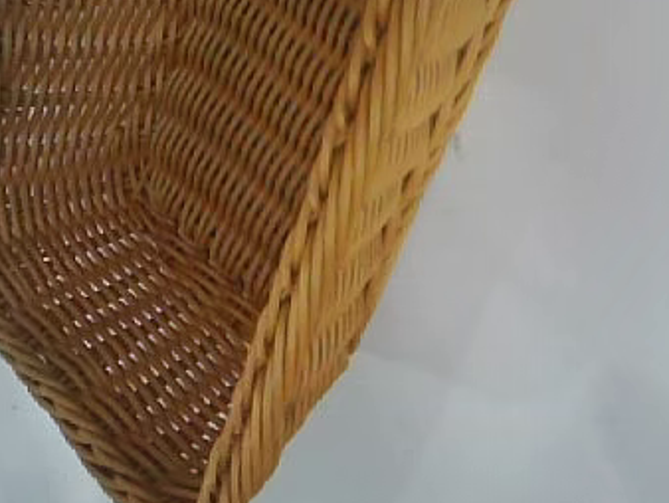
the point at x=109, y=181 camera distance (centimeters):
40.3
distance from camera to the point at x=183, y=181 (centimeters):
40.3
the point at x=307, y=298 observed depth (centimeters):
25.1
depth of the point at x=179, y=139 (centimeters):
40.0
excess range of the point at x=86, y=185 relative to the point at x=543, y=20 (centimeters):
10.7
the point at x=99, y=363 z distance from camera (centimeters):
35.4
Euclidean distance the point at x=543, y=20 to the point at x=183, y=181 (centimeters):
17.0
